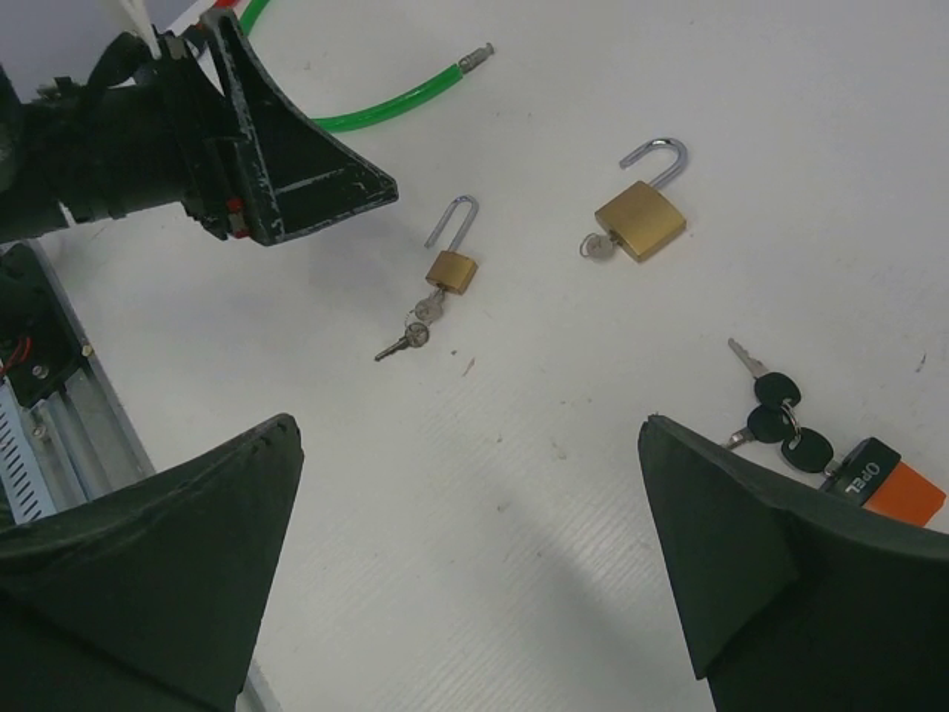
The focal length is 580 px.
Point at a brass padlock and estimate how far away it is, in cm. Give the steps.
Pixel: (641, 221)
Endpoints: (621, 194), (686, 224)
Size in the image = sqrt((686 - 621)**2 + (224 - 194)**2) = 72 px
Actual size ~ 4.8 cm
Depth = focal length * actual size / size in the image = 580 * 4.8 / 72 = 38.7 cm
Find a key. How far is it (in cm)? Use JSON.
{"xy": [776, 389], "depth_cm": 32.7}
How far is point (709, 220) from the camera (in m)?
0.385
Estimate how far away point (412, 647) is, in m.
0.344
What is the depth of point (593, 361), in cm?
37.5
